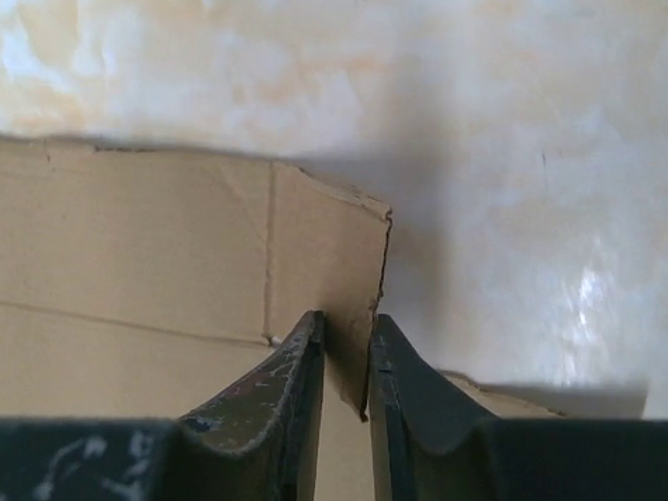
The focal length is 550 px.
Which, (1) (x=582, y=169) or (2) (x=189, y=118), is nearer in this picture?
(1) (x=582, y=169)

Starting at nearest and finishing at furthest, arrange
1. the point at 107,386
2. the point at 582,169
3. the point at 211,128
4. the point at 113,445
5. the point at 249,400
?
1. the point at 113,445
2. the point at 249,400
3. the point at 582,169
4. the point at 211,128
5. the point at 107,386

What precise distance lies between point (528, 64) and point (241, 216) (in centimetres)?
9.4

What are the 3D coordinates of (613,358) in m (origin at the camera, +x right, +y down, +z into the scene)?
(0.082, 0.031, 0.157)

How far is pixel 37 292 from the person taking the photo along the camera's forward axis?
0.634 ft

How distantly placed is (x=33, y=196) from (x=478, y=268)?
0.483 feet

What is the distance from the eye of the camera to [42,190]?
18.6cm

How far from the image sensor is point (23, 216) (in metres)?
0.19

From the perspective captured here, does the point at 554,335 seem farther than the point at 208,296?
No

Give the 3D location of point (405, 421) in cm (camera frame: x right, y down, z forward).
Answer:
(1.0, 2.5, 7.9)

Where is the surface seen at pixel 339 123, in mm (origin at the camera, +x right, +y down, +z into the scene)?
(2, -37, 161)

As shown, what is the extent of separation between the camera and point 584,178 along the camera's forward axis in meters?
0.15

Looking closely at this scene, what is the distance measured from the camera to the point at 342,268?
0.558 ft

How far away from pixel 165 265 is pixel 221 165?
38 millimetres

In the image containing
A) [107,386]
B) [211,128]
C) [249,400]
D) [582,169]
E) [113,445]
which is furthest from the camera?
[107,386]

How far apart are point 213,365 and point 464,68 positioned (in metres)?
0.12

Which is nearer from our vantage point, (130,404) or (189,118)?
(189,118)

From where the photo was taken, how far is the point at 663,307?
15.1 centimetres

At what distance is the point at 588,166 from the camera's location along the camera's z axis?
0.489ft

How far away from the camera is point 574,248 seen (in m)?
0.15

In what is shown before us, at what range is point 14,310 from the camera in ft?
0.65

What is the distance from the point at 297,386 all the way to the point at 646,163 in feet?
0.37

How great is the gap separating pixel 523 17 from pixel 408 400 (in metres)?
0.11
